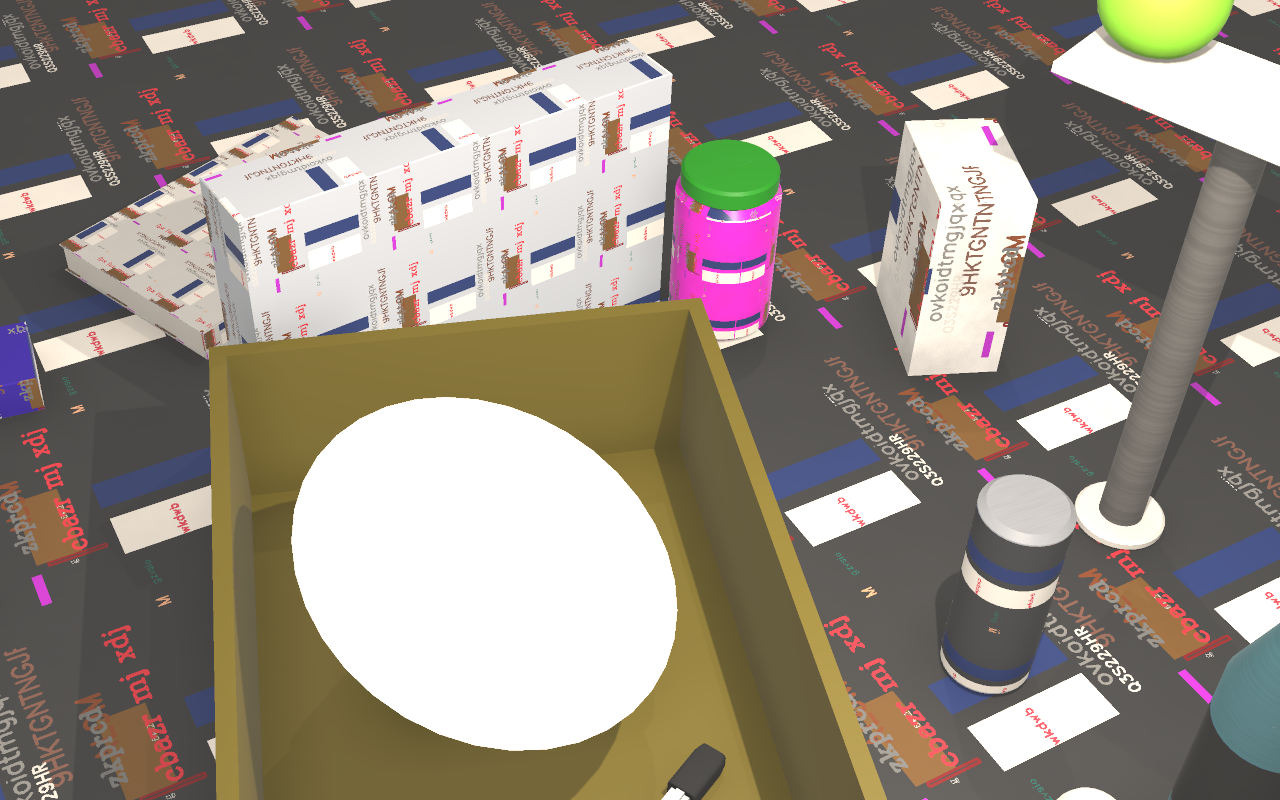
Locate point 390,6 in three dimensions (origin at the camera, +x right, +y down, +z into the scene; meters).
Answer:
(-0.232, -0.367, 1.516)

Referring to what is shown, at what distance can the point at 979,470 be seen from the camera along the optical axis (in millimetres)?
1083

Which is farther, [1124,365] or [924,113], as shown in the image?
[924,113]

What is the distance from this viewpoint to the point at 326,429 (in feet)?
3.323

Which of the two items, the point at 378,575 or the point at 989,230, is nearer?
the point at 378,575

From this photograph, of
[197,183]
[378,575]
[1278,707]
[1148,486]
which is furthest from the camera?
[197,183]

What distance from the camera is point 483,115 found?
1.015 metres

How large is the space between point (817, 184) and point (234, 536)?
0.631 meters

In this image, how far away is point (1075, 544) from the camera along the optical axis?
3.398ft

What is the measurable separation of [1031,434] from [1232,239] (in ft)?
0.839

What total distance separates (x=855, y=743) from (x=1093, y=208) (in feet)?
2.241

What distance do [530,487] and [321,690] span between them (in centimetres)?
17.1

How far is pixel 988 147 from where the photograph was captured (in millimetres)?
1101

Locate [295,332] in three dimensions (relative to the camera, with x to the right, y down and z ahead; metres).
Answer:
(-0.211, -0.041, 0.997)

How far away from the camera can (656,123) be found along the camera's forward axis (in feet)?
3.543

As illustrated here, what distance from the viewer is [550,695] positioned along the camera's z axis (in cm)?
81.7

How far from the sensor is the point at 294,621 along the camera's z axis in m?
0.962
